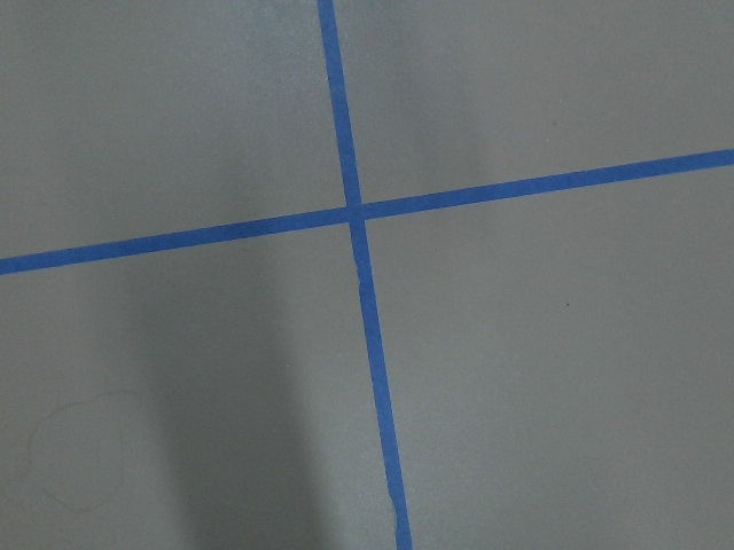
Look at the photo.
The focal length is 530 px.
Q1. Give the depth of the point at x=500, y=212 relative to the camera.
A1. It's roughly 34 centimeters from the lens.

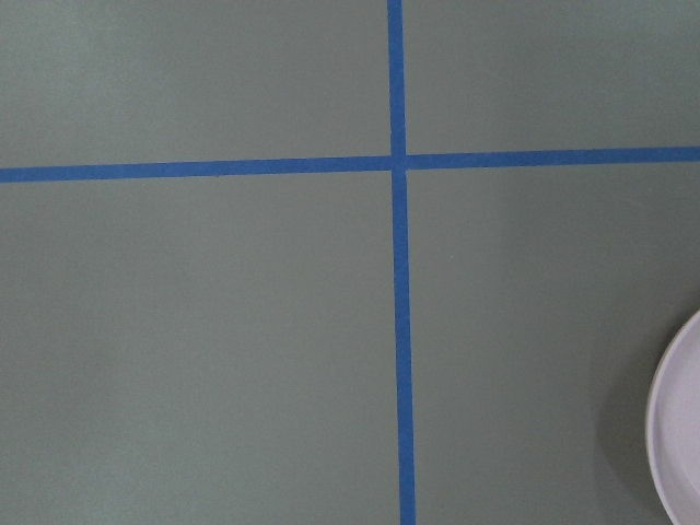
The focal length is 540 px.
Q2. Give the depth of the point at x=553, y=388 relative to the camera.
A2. It's roughly 34 centimeters from the lens.

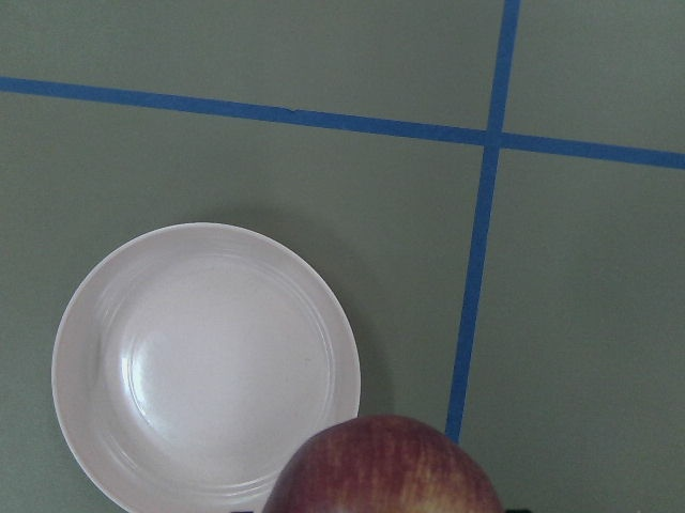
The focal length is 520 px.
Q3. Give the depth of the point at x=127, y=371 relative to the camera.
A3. It's roughly 35 centimeters from the lens.

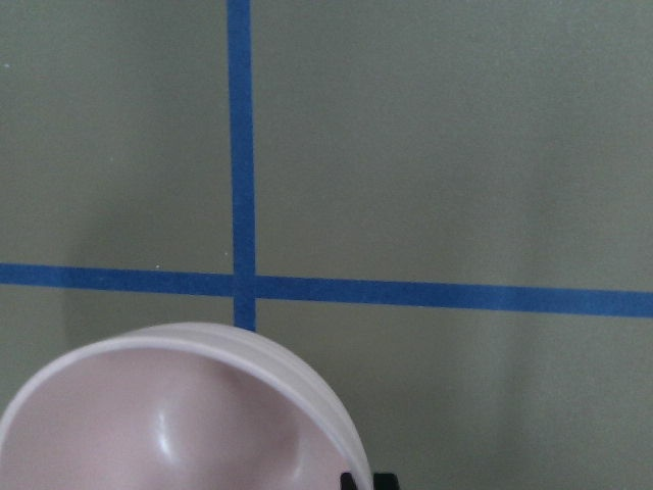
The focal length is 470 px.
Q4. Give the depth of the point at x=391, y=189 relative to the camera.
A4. It's roughly 19 centimeters from the lens.

